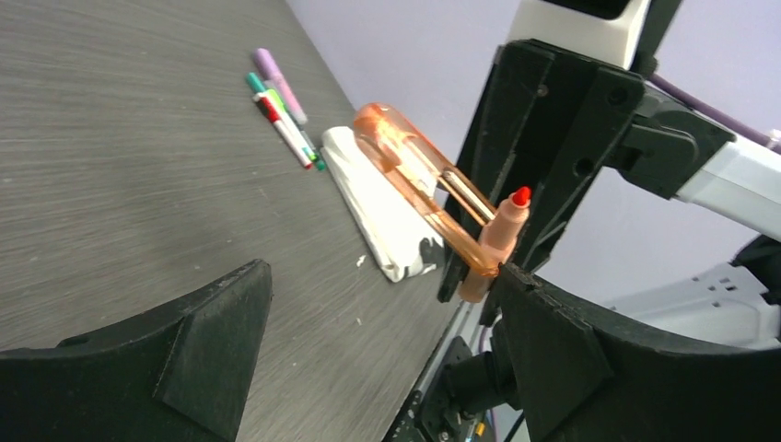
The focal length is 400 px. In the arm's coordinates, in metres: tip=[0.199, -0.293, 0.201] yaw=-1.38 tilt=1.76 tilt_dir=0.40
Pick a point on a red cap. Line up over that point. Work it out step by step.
Red cap: pixel (521, 195)
Spot straight below the gripper: (136, 440)
Gap right in the picture ~ 0.012 m
Gap up in the picture ~ 0.007 m
Picture right, in the arm's axes = (cos(yaw), sin(yaw)) = (cos(-1.38), sin(-1.38)) = (0.190, -0.982)
Picture up, in the arm's axes = (-sin(yaw), cos(yaw)) = (0.982, 0.190)
Move = gap right * picture right + gap up * picture up = 0.012 * (0.190, -0.982) + 0.007 * (0.982, 0.190) = (0.009, -0.010) m
New position = tip + move = (0.199, -0.293) + (0.009, -0.010) = (0.208, -0.303) m
Length of the move = sqrt(0.009**2 + (-0.010)**2) = 0.013 m
Lined up before the move (within 0.02 m)? 0.013 < 0.02, so yes
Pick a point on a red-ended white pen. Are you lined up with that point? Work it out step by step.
Red-ended white pen: pixel (262, 98)
Spot straight below the gripper: (136, 440)
Gap right in the picture ~ -0.069 m, after correcting for the viewing angle (in raw pixels, the point is right of the landing spot)
Gap up in the picture ~ 0.378 m
Picture right, in the arm's axes = (cos(yaw), sin(yaw)) = (cos(-1.38), sin(-1.38)) = (0.190, -0.982)
Picture up, in the arm's axes = (-sin(yaw), cos(yaw)) = (0.982, 0.190)
Move = gap right * picture right + gap up * picture up = -0.069 * (0.190, -0.982) + 0.378 * (0.982, 0.190) = (0.358, 0.140) m
New position = tip + move = (0.199, -0.293) + (0.358, 0.140) = (0.557, -0.153) m
Length of the move = sqrt(0.358**2 + 0.140**2) = 0.384 m
Lined up (within 0.02 m)? 0.384 >= 0.02, so no
